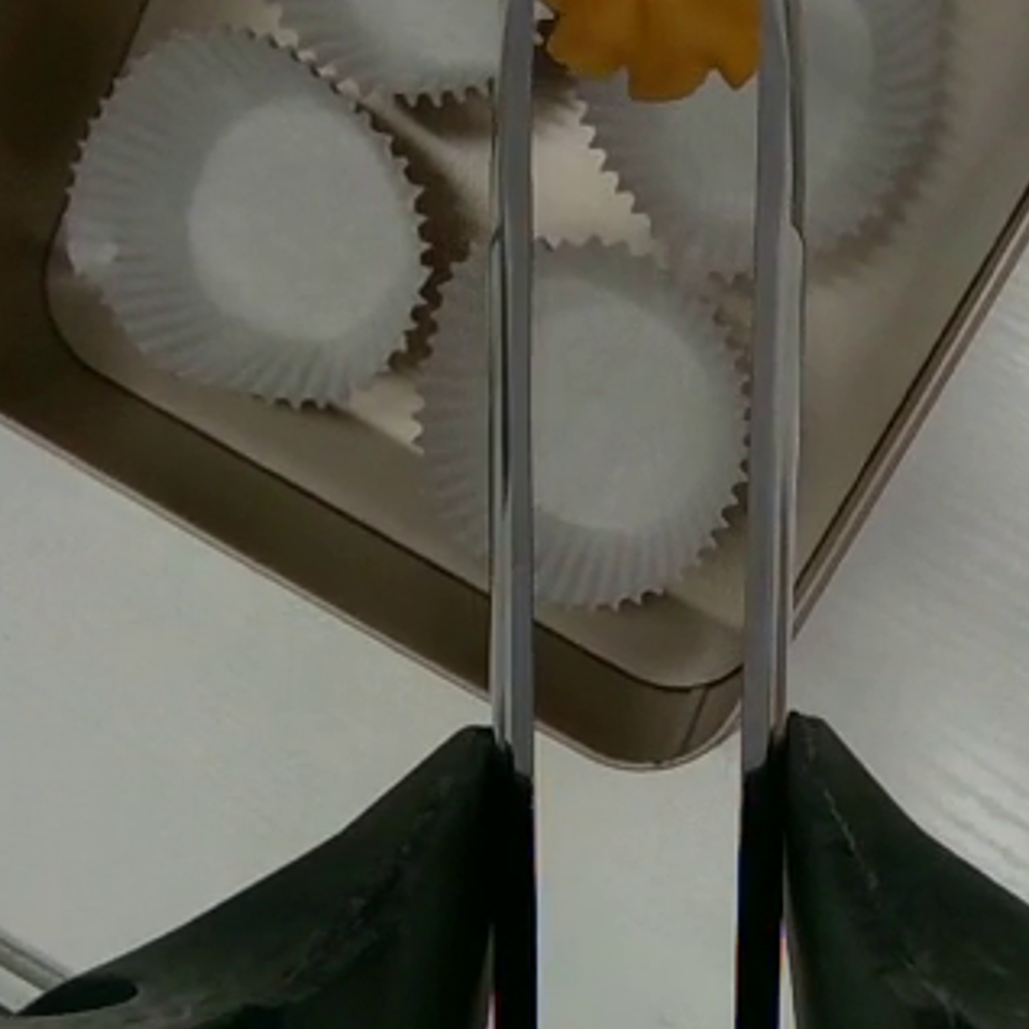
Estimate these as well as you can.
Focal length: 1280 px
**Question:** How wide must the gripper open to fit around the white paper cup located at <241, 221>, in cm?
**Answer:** about 7.3 cm

